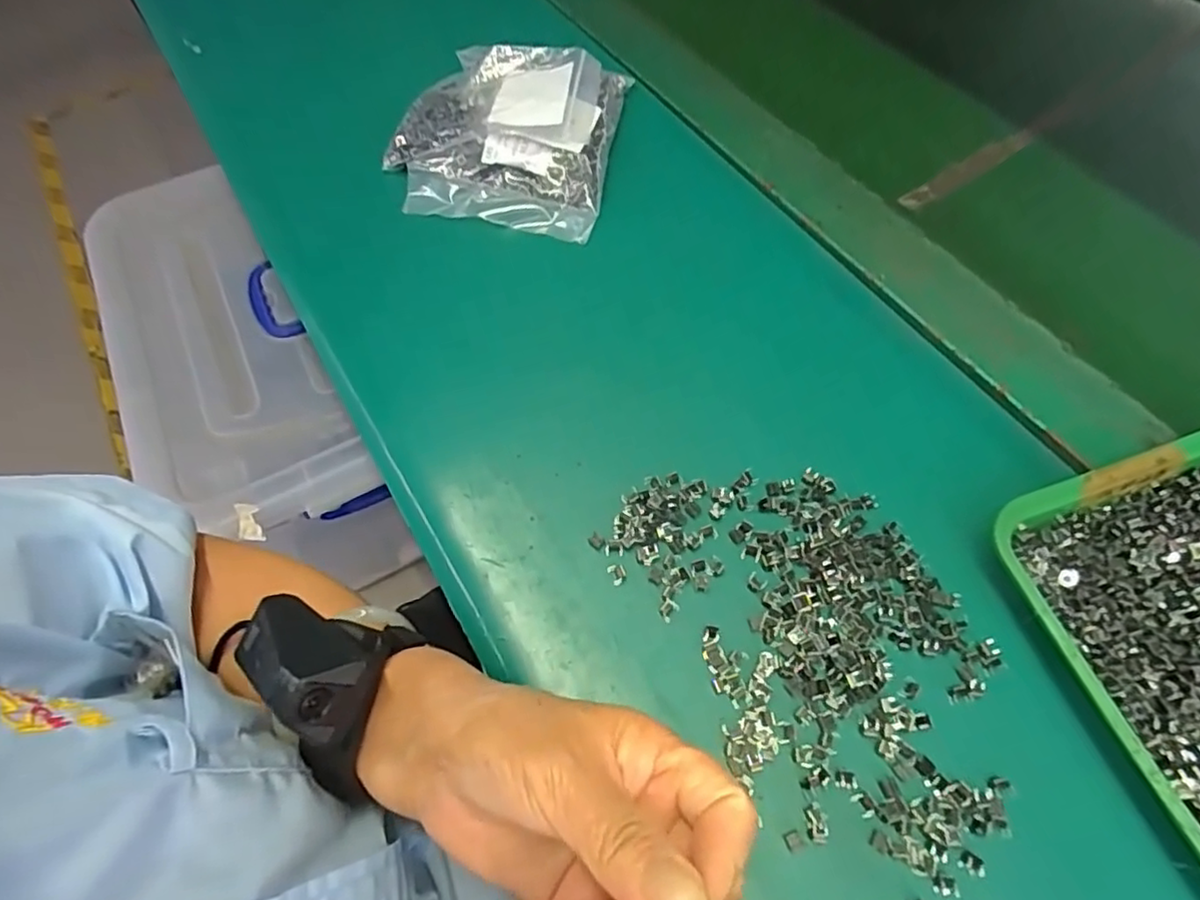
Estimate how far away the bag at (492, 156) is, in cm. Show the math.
Endpoints: (387, 146), (612, 146)
Physical span ~ 15.5 cm
Span in pixels = 612 - 387 = 225 px
Focal length ~ 640 px
Depth = focal length * physical span / span in pixels = 640 * 15.5 / 225 = 44.1 cm
